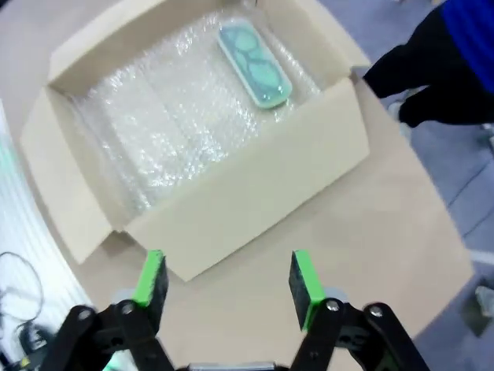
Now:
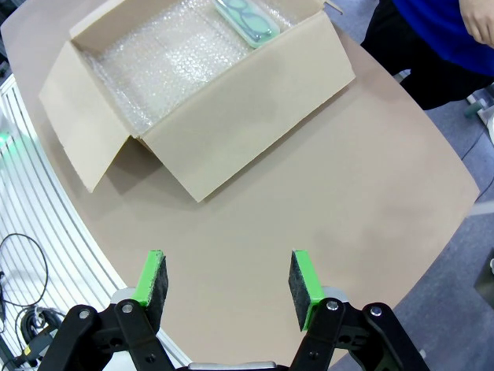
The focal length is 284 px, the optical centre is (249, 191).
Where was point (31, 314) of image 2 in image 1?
[28, 331]
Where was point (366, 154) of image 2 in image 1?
[365, 240]
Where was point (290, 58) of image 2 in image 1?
[299, 143]
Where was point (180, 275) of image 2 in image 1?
[168, 339]
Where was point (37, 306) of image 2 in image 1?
[34, 322]
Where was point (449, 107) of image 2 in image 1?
[459, 129]
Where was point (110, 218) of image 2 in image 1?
[100, 279]
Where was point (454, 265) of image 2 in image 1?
hidden
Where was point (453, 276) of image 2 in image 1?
hidden
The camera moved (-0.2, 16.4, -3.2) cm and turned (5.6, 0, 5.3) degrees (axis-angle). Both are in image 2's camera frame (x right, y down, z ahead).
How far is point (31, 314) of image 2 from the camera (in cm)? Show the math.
Match in image 1: (28, 331)
Lens distortion: too large to triangulate
Depth by eye ≈ 51.8 cm
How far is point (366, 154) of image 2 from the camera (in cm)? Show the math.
Match in image 1: (365, 240)
Lens distortion: too large to triangulate
Depth by eye ≈ 44.5 cm
